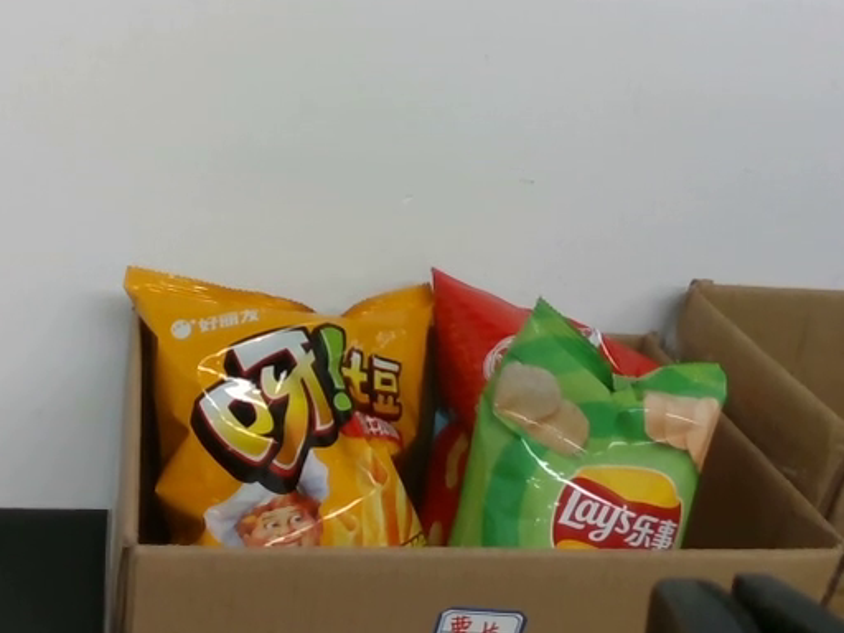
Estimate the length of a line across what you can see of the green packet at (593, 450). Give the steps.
Actual span: about 11.0 cm
Opposite edges: (476, 416), (696, 481)
Span in pixels = sqrt((696 - 476)^2 + (481 - 416)^2) = 229 px
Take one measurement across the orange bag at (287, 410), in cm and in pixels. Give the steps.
Actual span: about 14.6 cm
Opposite edges: (157, 406), (419, 416)
Span in pixels = sqrt((419 - 157)^2 + (416 - 406)^2) = 262 px
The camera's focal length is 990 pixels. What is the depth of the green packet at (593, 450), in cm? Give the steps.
Distance from the camera = focal length * actual span / span in pixels = 990 * 11.0 / 229 = 47.6 cm
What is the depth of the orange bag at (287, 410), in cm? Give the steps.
Distance from the camera = focal length * actual span / span in pixels = 990 * 14.6 / 262 = 55.2 cm
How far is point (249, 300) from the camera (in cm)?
53.2
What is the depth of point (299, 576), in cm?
39.1
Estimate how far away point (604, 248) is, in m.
0.592
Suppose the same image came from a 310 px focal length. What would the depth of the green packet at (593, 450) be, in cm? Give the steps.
Distance from the camera = focal length * actual span / span in pixels = 310 * 11.0 / 229 = 14.9 cm
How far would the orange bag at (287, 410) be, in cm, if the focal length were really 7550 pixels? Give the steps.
Distance from the camera = focal length * actual span / span in pixels = 7550 * 14.6 / 262 = 420.7 cm
